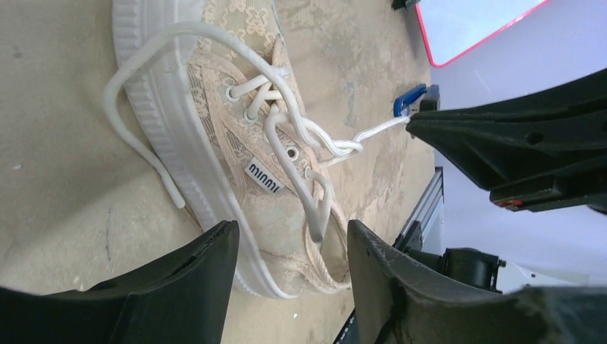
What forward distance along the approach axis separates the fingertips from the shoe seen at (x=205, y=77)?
5.9 centimetres

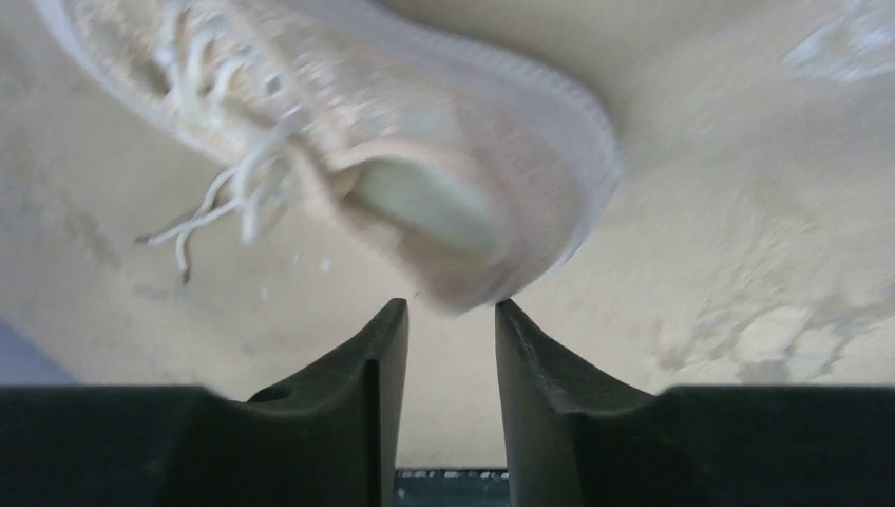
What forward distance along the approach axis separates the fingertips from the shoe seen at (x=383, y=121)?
3.5 centimetres

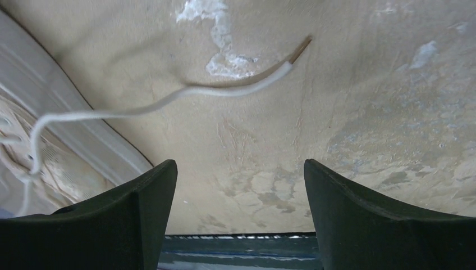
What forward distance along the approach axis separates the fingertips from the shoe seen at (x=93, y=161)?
3.9 centimetres

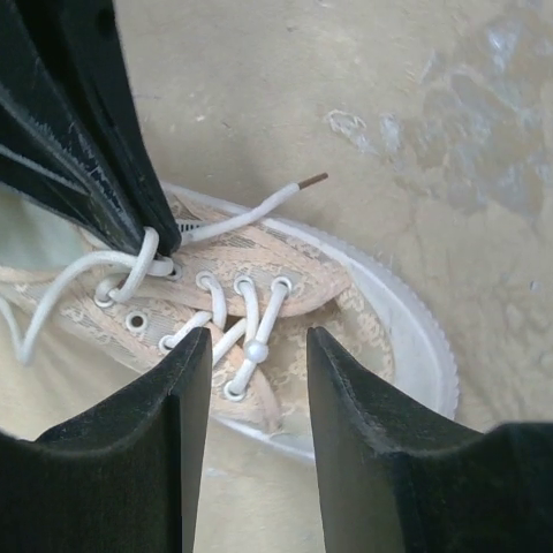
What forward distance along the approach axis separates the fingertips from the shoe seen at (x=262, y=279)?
4.7 centimetres

